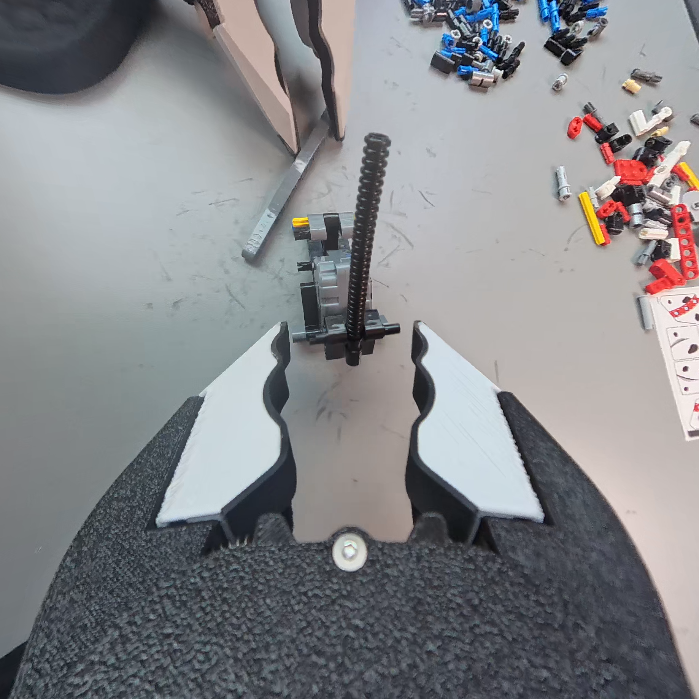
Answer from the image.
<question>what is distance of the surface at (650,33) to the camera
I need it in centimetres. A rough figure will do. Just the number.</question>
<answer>26</answer>
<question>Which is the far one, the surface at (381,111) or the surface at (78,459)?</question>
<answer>surface at (381,111)</answer>
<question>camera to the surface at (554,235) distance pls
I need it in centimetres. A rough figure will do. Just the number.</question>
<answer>22</answer>
